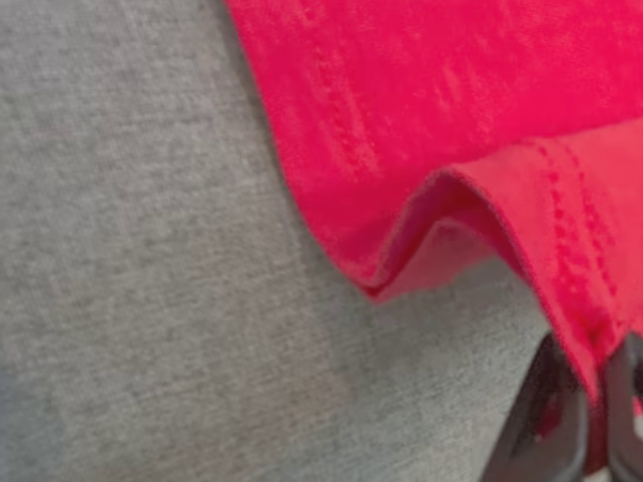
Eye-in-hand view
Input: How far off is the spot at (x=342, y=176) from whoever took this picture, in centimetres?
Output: 12.9
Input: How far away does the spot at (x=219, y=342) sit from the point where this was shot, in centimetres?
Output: 12.4
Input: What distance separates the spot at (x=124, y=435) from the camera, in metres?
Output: 0.119
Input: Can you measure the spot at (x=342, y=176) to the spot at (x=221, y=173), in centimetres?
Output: 1.9
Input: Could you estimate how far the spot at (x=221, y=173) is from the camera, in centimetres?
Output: 12.3
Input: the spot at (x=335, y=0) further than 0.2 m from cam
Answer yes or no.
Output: no
